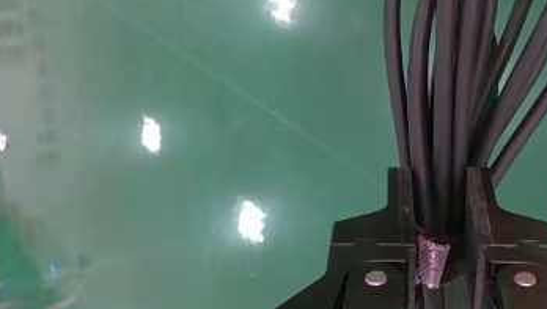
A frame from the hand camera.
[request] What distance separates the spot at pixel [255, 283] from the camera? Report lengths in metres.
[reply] 0.782 m
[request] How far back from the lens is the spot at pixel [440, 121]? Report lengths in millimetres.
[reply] 158 mm
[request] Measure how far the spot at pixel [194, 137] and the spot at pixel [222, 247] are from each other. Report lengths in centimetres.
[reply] 13.4 cm
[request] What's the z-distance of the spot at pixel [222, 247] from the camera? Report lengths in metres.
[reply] 0.828 m
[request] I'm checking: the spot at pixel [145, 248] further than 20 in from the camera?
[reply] yes
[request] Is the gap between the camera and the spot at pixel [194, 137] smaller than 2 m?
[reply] yes
